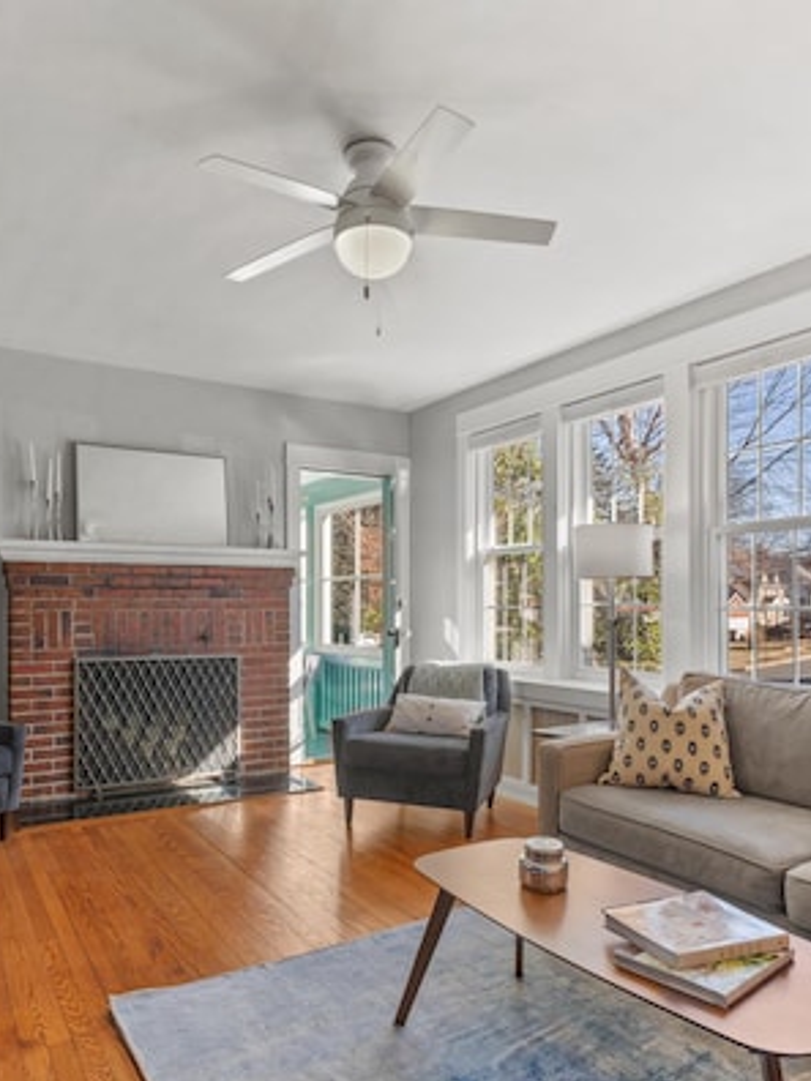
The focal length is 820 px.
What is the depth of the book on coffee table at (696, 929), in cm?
163.4
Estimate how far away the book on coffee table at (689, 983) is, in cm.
150.7
